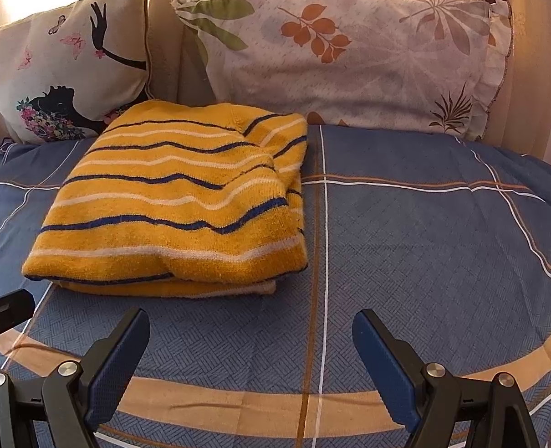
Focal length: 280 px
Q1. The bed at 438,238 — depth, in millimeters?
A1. 218 millimeters

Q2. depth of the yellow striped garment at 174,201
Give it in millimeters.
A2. 177 millimeters

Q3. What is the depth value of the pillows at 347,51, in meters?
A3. 0.295 meters

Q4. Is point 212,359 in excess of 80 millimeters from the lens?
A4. yes

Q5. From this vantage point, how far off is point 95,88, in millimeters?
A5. 315 millimeters

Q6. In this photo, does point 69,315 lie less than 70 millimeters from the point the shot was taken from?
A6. no

